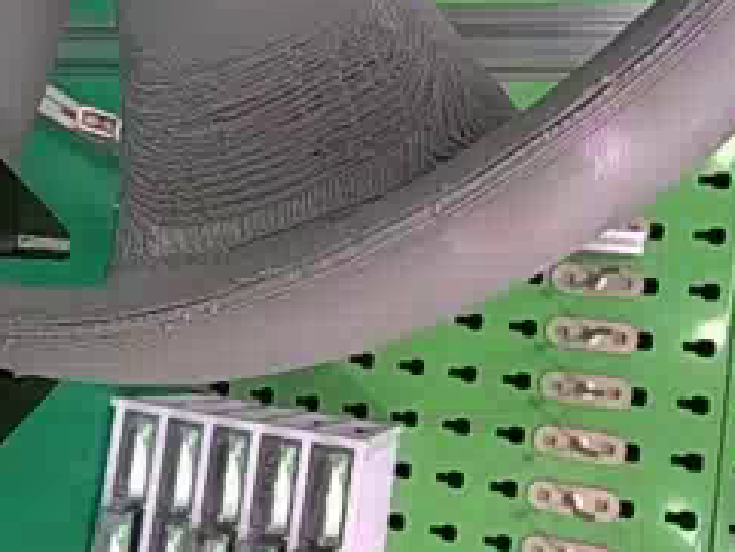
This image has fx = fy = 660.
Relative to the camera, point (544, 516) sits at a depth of 0.550 m.
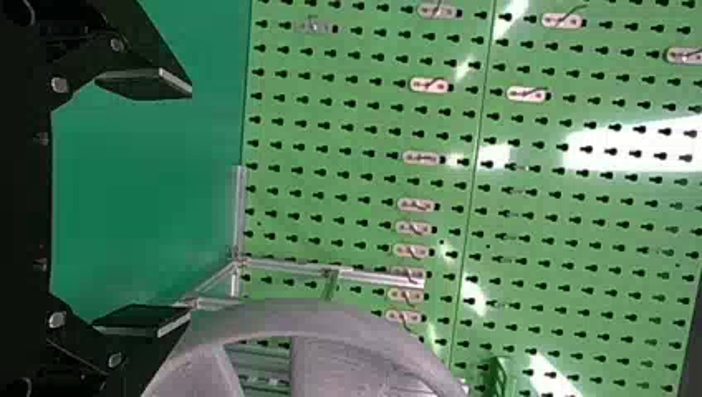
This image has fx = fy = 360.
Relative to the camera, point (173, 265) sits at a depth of 0.560 m.
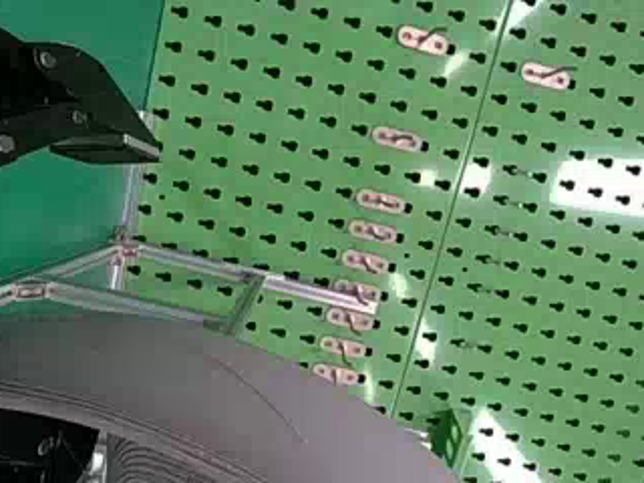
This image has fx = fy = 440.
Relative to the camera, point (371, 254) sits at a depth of 0.733 m.
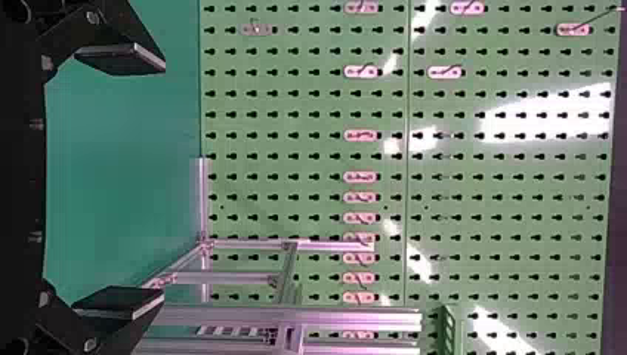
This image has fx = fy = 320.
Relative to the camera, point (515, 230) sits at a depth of 0.814 m.
